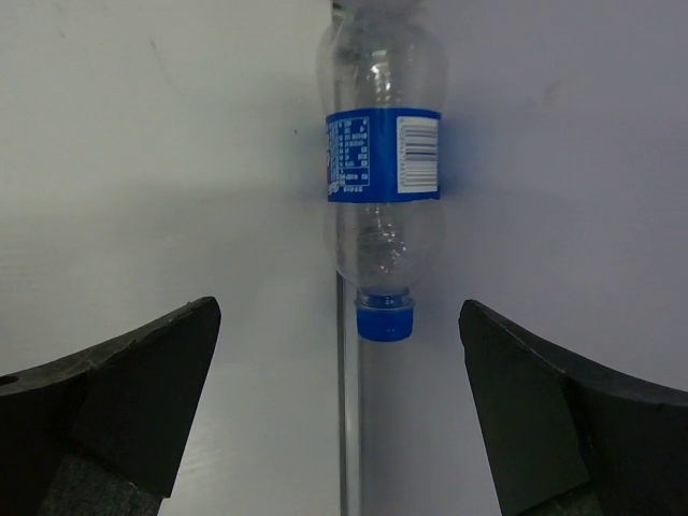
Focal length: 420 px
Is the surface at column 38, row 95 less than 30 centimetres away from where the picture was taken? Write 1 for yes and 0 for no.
1
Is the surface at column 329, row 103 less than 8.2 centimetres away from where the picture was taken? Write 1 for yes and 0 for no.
0
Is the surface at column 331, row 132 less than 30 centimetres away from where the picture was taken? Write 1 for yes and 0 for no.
1
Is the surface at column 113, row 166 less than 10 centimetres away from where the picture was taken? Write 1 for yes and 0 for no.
0
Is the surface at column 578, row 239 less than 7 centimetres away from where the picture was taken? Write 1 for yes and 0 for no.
0
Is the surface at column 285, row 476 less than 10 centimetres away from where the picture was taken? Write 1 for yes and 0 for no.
0
